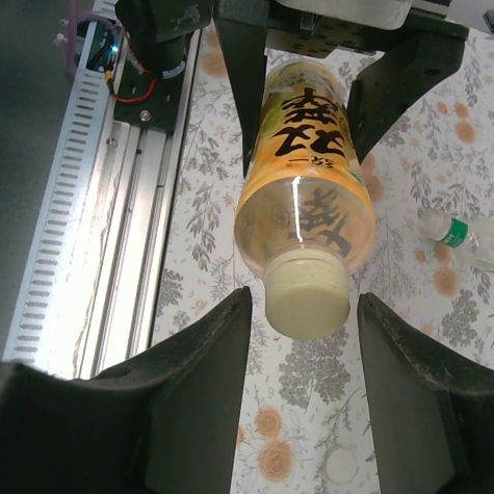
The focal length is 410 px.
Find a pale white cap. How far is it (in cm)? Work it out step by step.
Location: (435, 223)
Opposite edges: (428, 238), (438, 211)
Size in the image = sqrt((438 - 428)^2 + (238 - 211)^2) = 29 px
Physical size: about 3.8 cm
Depth = focal length * physical size / size in the image = 410 * 3.8 / 29 = 53.7 cm
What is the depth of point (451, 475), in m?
0.061
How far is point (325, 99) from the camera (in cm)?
22.3
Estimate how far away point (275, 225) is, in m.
0.157
